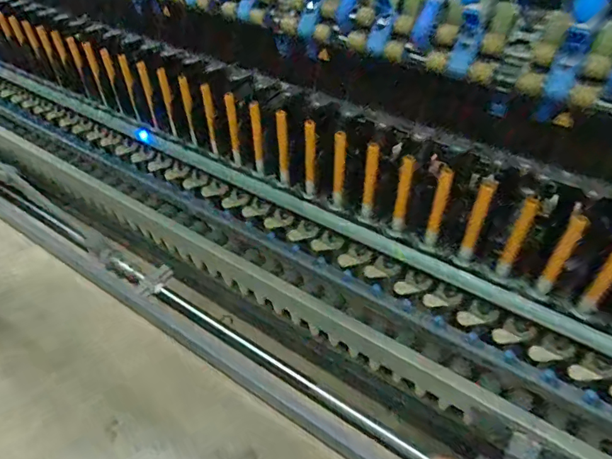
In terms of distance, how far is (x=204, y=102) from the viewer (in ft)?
3.301

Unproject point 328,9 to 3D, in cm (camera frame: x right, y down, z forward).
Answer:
(3.7, -36.9, 76.7)

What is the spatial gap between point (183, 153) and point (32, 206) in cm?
109.8

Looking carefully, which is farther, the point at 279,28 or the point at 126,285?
the point at 126,285

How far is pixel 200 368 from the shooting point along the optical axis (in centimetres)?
150.2

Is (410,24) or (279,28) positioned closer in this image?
(410,24)

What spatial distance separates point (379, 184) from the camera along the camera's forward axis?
0.860 metres

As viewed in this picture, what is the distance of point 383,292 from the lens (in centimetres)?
97.0

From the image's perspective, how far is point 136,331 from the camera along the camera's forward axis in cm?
160.4

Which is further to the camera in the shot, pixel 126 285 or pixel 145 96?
pixel 126 285

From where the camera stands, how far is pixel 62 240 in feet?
5.867

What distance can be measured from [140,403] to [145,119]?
35.58 inches

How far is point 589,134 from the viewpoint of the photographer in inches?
25.80

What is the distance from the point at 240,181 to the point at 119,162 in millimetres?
460

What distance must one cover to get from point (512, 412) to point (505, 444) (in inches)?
2.73

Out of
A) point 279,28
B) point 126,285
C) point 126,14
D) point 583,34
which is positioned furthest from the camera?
point 126,285

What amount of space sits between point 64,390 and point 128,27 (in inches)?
44.72

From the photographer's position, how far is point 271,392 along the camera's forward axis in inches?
55.29

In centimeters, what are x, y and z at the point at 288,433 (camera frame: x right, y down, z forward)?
(-5.3, 59.5, 133.2)

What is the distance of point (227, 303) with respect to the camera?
63.06 inches

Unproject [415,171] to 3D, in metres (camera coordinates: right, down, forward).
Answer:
(0.194, -0.102, 0.808)

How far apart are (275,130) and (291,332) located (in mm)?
792

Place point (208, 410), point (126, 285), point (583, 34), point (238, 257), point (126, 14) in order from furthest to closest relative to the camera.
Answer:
1. point (126, 285)
2. point (208, 410)
3. point (238, 257)
4. point (126, 14)
5. point (583, 34)
